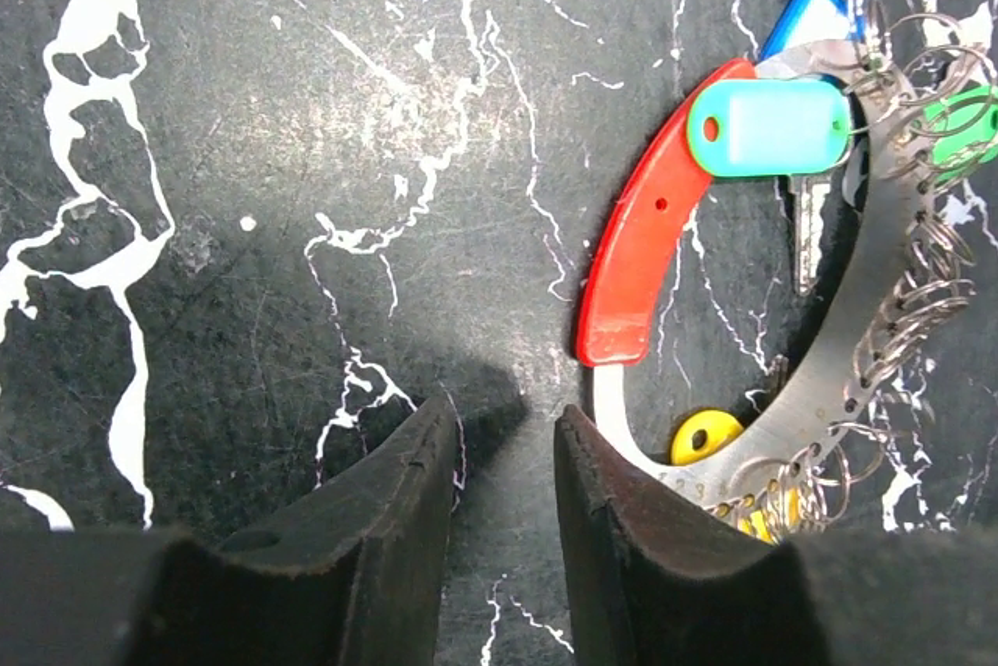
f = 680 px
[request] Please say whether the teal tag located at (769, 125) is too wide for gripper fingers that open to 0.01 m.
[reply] Yes.
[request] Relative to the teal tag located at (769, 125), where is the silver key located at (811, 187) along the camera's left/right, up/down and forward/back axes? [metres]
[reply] 0.020 right, 0.010 down and 0.022 forward
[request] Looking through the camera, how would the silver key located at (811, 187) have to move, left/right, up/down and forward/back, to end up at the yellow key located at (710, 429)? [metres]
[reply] 0.028 left, 0.065 down and 0.002 back
